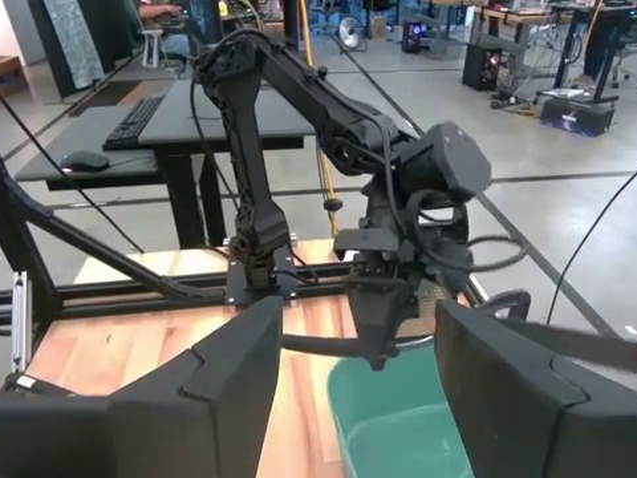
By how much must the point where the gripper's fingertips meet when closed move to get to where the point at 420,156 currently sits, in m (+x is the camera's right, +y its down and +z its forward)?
(0.085, -0.098, 0.299)

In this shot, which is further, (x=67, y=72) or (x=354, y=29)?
(x=354, y=29)

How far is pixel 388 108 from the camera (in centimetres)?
466.0

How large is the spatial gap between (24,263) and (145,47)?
499.9cm

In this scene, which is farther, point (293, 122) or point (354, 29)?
point (354, 29)

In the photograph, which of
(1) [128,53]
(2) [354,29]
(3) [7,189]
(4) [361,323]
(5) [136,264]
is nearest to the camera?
(4) [361,323]

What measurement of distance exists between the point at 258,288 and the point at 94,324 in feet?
0.92

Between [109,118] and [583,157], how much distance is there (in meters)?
3.53

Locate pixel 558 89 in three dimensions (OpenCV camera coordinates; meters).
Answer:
(2.458, -1.530, 4.361)

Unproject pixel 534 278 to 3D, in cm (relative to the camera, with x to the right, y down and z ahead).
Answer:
(110.3, 20.1, 217.4)

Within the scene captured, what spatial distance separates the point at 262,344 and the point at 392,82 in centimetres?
590.7

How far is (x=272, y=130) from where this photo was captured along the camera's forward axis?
3.690 feet

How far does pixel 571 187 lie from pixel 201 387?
3.50 meters

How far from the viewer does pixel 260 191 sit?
26.31 inches

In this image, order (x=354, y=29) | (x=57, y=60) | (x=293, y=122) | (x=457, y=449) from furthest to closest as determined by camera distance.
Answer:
(x=354, y=29)
(x=57, y=60)
(x=293, y=122)
(x=457, y=449)

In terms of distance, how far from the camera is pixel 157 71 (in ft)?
16.40

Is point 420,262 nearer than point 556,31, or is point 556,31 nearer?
point 420,262

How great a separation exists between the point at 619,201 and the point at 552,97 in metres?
1.66

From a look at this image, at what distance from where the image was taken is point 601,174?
10.444ft

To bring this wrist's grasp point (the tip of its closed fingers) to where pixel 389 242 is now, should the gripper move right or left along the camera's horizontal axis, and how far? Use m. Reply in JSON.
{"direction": "right", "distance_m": 0.046}

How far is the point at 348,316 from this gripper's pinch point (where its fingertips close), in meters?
0.64

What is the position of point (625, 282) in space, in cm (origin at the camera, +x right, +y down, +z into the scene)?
(156.0, 21.9, 214.2)

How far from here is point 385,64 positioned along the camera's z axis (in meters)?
6.30

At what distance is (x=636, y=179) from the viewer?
310.8 cm

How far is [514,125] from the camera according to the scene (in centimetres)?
411.8

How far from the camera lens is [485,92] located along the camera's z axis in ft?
16.81

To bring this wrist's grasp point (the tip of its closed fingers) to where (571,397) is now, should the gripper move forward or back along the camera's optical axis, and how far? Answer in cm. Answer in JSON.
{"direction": "back", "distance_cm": 4.9}
